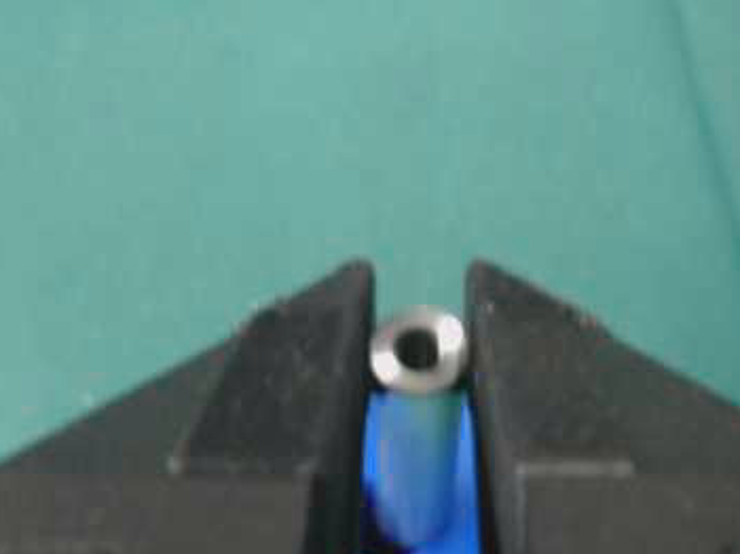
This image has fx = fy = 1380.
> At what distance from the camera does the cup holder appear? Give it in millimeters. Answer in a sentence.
I don't see any cup holder in this image.
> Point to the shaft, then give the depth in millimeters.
(417, 451), 157 millimeters
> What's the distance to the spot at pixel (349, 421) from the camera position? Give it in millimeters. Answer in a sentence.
I'd say 128 millimeters.
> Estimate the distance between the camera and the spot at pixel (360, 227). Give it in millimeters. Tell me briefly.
279 millimeters, roughly.
